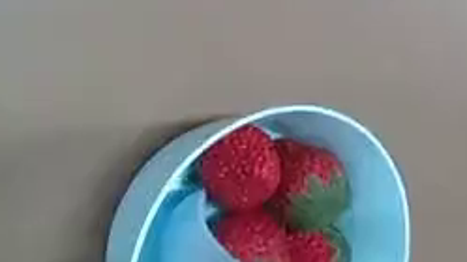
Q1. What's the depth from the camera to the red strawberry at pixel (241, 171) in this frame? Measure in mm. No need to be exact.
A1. 255

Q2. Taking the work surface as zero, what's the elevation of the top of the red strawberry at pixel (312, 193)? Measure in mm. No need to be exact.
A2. 38

